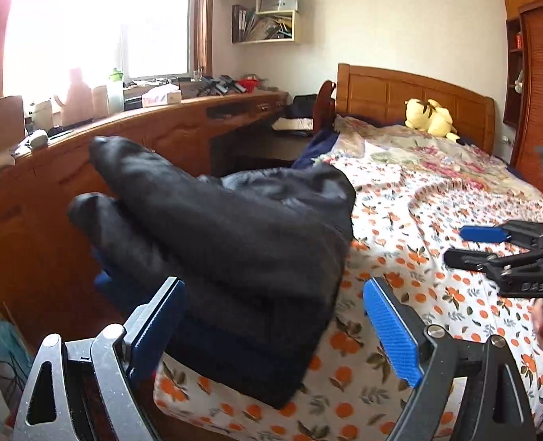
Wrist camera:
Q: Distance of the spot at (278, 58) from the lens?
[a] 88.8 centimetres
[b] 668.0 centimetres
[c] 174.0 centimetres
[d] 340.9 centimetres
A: [c] 174.0 centimetres
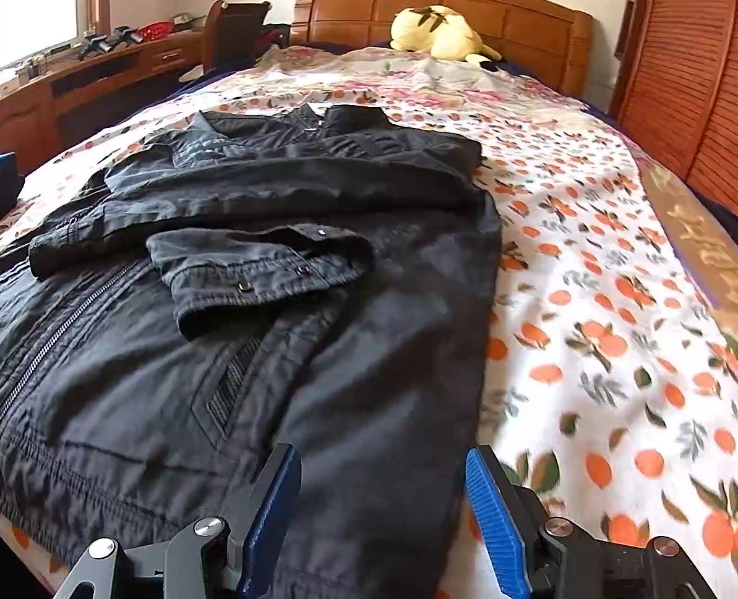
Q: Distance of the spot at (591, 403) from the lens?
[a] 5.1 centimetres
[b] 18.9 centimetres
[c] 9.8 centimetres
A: [b] 18.9 centimetres
